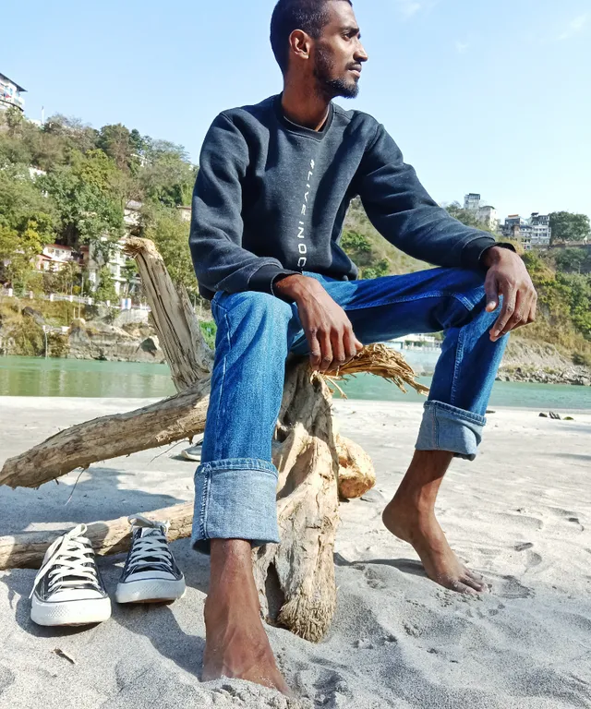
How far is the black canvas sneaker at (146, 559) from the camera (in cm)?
153.4
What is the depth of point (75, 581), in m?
1.381
